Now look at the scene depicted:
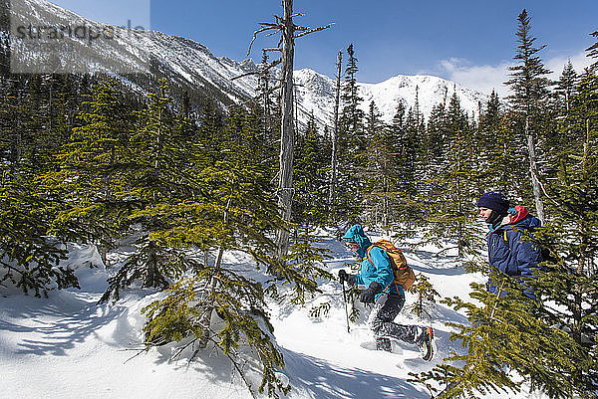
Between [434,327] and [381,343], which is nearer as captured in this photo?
[381,343]

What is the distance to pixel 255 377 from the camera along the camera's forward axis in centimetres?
282

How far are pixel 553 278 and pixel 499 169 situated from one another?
16749 mm

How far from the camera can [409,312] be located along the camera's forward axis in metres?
6.45

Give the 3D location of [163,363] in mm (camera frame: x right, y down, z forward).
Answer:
(-1396, 1700, 2789)

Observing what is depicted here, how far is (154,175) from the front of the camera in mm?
4633

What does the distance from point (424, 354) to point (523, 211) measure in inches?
111

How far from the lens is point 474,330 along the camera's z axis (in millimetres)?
2496

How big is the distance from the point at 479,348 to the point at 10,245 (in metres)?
6.03

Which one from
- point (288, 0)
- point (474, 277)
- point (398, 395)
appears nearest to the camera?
point (398, 395)

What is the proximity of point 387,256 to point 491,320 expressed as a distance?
218 centimetres

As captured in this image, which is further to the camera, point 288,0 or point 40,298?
point 288,0

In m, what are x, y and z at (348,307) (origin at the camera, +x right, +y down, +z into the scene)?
(1.17, 2.58, 6.41)

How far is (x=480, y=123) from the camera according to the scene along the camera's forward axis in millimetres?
40469

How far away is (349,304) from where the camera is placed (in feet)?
21.0

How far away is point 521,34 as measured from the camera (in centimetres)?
1708

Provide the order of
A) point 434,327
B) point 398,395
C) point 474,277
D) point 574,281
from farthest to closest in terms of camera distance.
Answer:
point 474,277, point 434,327, point 398,395, point 574,281

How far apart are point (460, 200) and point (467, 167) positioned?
5.92 ft

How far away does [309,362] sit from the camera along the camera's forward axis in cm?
395

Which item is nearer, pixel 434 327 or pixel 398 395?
pixel 398 395

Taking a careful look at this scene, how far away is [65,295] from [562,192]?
7167 mm

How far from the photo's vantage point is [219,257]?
2.97 metres

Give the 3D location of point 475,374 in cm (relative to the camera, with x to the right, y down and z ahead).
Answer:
(146, 145, 222)
